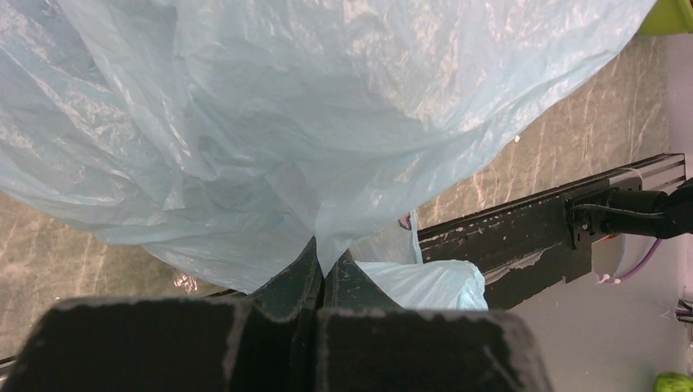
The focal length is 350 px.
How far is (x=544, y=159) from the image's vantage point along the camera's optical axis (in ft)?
1.466

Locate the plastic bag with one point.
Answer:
[311,123]

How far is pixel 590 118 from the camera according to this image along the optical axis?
1.628 ft

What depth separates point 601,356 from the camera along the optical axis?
539 mm

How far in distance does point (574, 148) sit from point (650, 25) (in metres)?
0.220

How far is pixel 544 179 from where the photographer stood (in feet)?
1.470

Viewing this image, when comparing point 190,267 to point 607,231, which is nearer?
point 190,267

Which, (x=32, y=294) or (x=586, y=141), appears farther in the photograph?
(x=586, y=141)

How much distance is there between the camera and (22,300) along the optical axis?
20.6cm

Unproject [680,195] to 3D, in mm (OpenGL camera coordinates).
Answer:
(396, 3, -413)

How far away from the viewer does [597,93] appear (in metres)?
0.502

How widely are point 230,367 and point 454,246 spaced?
1.204 feet

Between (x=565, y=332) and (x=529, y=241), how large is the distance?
162mm

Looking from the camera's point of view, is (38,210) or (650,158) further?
(650,158)

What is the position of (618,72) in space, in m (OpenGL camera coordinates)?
(0.413, 0.191, -0.528)

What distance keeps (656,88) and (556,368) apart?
49.6 cm

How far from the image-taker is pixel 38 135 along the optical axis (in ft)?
0.653

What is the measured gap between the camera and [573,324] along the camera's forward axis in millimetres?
492
